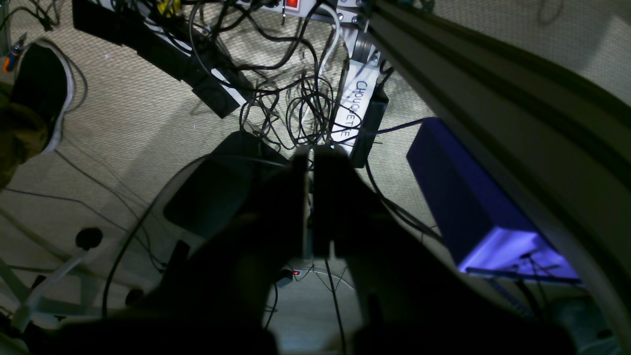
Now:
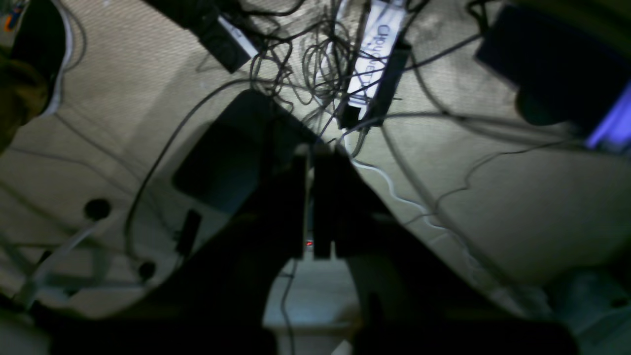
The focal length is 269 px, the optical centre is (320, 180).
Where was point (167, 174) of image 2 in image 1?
[159, 206]
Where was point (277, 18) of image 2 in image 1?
[264, 72]
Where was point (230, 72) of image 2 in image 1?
[221, 116]
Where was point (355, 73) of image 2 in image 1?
[337, 120]
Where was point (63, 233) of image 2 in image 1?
[57, 260]
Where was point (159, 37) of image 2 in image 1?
[156, 85]
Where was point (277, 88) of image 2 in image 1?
[265, 130]
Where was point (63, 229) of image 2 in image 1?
[55, 255]
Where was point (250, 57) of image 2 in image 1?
[240, 104]
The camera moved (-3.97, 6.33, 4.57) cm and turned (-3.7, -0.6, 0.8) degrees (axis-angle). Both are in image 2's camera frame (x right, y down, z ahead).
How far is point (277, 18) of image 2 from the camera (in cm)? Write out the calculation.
In image 1: (264, 72)
Lens distortion: small
Corrected for the turn = (264, 72) rotated by (3.7, 0.6, -0.8) degrees = (264, 52)
Shift in y = 52 - 18 = 34 px
Pixels from centre = 52 - 180 = -128 px
Depth = (focal length * move down - pixels from centre * move ahead) / shift = (269 * 6.33 - (-128) * 4.57) / 34 = (1702.77 - (-584.96)) / 34 = 2287.73 / 34 = 67.3 cm
